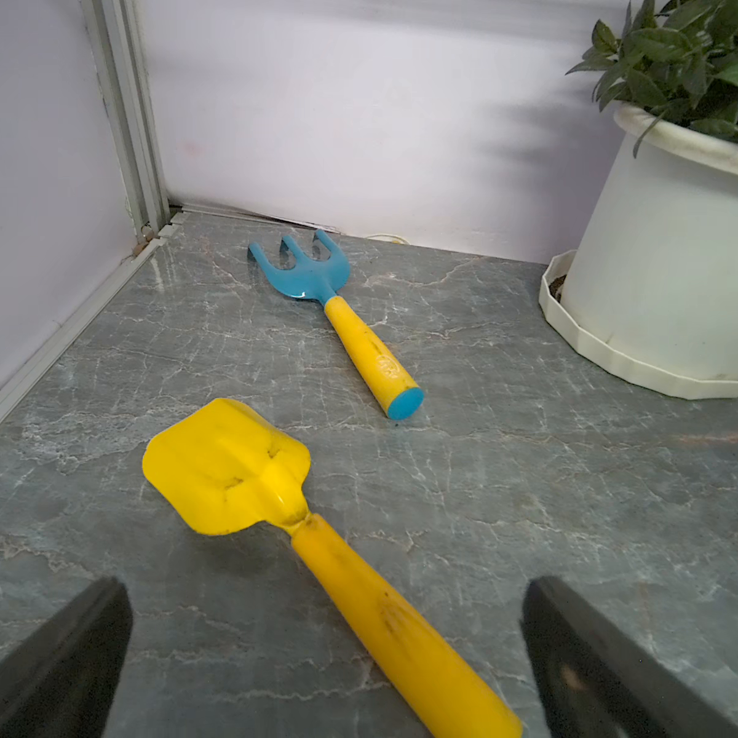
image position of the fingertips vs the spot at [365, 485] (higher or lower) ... Lower.
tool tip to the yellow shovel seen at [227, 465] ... 0.11 m.
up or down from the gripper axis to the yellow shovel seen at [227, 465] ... Down.
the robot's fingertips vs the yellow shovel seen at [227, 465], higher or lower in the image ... Lower.
